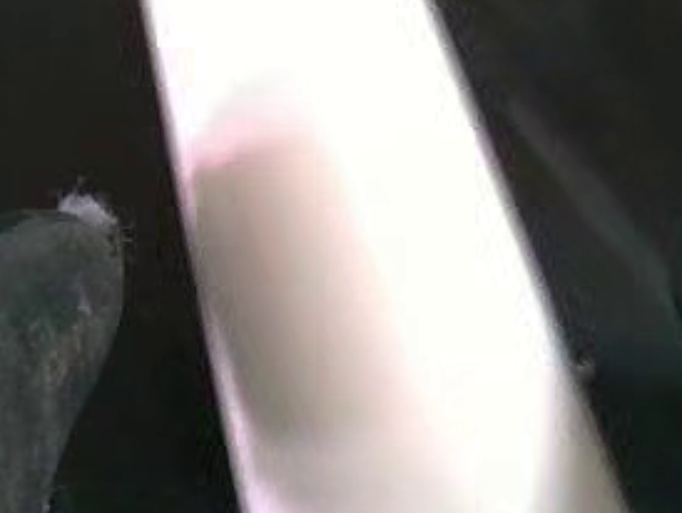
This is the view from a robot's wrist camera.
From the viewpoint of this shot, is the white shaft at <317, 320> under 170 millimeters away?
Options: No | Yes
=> Yes
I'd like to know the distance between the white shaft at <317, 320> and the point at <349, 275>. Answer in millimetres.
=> 6 millimeters.
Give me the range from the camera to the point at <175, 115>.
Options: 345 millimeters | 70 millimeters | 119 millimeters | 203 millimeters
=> 119 millimeters
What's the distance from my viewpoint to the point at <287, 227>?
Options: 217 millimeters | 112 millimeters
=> 112 millimeters
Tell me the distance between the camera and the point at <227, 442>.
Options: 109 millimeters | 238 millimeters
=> 109 millimeters
